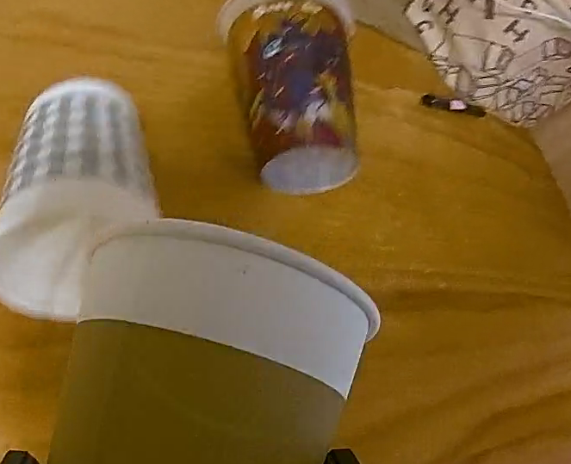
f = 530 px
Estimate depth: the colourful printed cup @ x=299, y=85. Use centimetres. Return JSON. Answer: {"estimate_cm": 28.3}
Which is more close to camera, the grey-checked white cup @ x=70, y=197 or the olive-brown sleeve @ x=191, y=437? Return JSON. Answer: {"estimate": "olive-brown sleeve"}
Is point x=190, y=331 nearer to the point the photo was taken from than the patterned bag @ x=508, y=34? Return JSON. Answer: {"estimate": true}
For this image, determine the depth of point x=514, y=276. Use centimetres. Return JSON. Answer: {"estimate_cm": 43.7}
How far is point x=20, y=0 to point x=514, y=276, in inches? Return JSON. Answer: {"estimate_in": 17.2}
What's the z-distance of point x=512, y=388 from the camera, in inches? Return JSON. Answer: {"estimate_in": 14.3}
